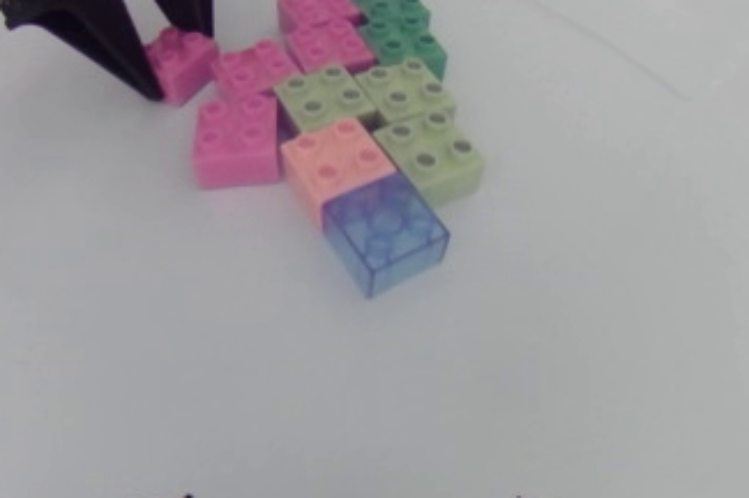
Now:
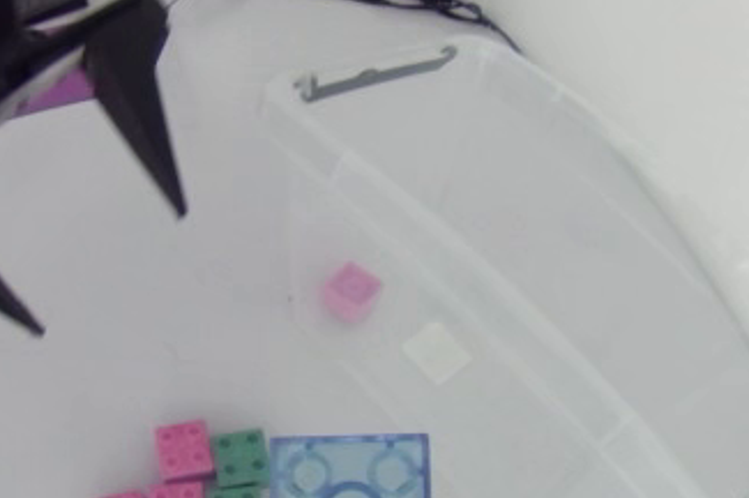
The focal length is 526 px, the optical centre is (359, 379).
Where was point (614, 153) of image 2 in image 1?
out of view
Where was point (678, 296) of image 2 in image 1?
out of view
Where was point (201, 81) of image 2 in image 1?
out of view
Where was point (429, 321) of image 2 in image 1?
out of view
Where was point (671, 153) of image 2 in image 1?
out of view
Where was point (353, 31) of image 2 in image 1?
out of view
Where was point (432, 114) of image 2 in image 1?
out of view
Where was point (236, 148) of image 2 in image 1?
out of view
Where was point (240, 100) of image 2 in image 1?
out of view
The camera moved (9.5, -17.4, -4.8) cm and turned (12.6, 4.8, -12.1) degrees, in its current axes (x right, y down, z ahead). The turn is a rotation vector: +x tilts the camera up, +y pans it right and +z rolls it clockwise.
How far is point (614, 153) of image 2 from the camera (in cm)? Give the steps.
Match in image 1: out of view, so can't triangulate
Estimated depth ≈ 26.6 cm
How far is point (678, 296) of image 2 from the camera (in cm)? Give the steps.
Match in image 1: out of view, so can't triangulate
Estimated depth ≈ 27.9 cm
